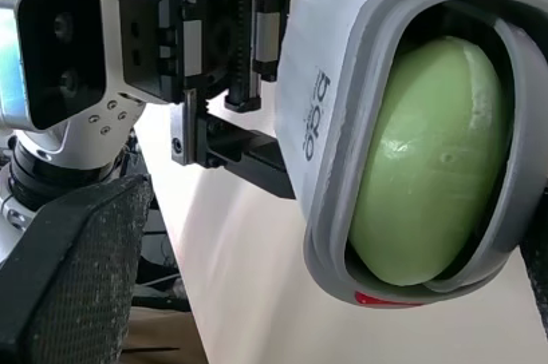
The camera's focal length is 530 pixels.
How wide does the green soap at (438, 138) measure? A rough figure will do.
2 centimeters
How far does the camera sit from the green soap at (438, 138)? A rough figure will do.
8 centimeters
